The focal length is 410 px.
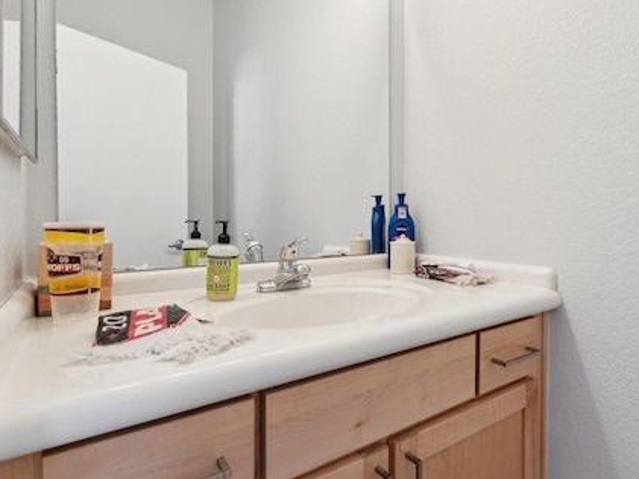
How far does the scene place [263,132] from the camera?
116cm

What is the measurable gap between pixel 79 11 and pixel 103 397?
2.80 feet

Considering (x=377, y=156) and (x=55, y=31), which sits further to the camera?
(x=377, y=156)

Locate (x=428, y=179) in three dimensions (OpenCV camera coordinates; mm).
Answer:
(354, -192, 1258)

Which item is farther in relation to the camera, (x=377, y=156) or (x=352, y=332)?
(x=377, y=156)

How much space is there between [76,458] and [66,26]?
0.85 m

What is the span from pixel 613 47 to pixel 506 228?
18.5 inches

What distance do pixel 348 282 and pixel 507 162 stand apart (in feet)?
1.73

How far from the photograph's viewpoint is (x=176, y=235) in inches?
41.1

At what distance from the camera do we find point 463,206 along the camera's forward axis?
1132 mm

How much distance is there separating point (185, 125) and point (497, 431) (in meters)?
1.01

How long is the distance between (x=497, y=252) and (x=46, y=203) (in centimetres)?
105

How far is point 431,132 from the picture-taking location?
4.06 ft

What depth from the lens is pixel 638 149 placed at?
0.75m

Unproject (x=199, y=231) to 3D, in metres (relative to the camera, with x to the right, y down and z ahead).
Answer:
(-0.29, -0.02, 1.07)

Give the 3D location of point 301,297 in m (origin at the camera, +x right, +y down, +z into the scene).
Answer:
(-0.03, 0.14, 0.98)

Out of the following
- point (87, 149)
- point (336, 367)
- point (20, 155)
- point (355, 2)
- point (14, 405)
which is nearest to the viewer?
point (14, 405)

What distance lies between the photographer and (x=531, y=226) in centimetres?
96

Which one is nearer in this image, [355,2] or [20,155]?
[20,155]

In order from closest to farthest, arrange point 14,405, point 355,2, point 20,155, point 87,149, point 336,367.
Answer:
point 14,405 < point 336,367 < point 20,155 < point 87,149 < point 355,2

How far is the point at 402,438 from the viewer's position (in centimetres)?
69

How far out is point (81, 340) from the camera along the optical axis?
65 centimetres

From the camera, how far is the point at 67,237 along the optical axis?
722mm
